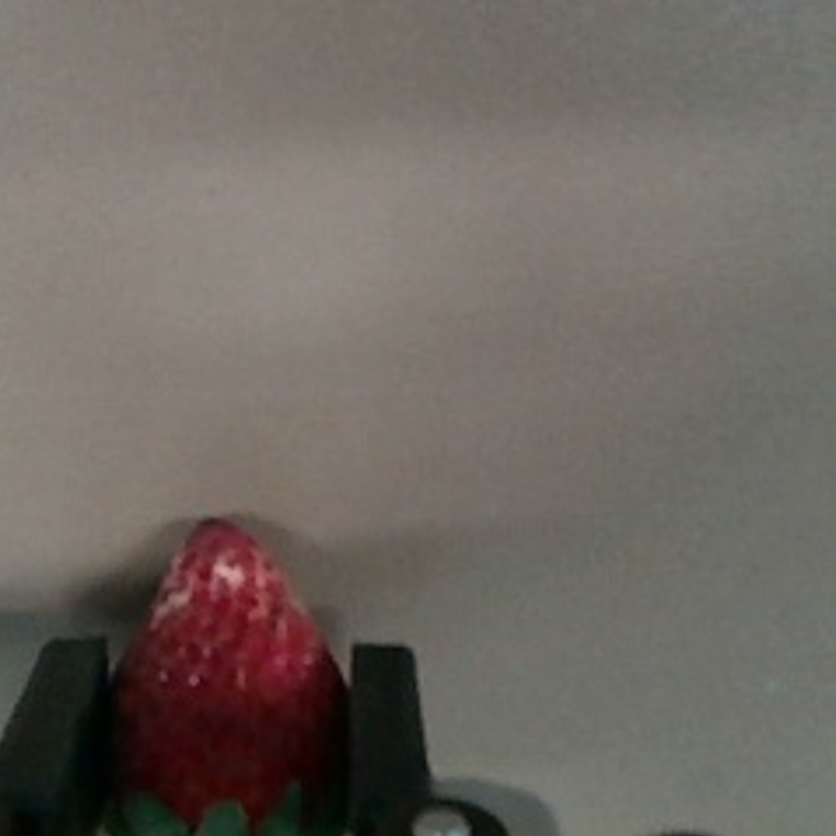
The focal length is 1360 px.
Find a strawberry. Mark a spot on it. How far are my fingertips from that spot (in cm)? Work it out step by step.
Where the fingertips would meet: at (234, 725), depth ≈ 16.4 cm
Strawberry: at (225, 683), depth ≈ 14.2 cm
Forward = object depth - fingertip depth = 14.2 - 16.4 = -2.2 cm
Right of the fingertips ≈ 0.1 cm
Down from the fingertips ≈ -1.2 cm
Total distance = √(forward² + right² + down²) = √((-2.2)² + 0.1² + (-1.2)²) = 2.5 cm
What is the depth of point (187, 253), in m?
0.149
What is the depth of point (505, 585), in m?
0.166
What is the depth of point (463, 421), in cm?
15.8
